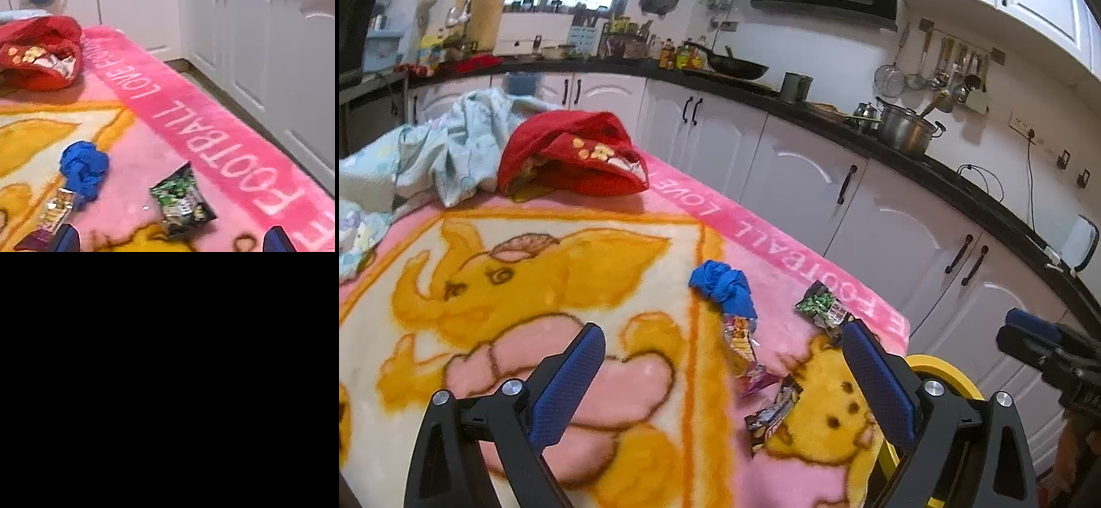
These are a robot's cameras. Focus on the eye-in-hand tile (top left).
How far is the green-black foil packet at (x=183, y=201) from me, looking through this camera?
Approx. 31.3 cm
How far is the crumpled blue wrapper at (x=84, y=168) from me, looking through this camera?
Approx. 34.2 cm
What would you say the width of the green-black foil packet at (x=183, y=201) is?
Approx. 4.0 cm
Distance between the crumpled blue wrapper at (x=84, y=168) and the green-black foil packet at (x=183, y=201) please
Approx. 10.8 cm
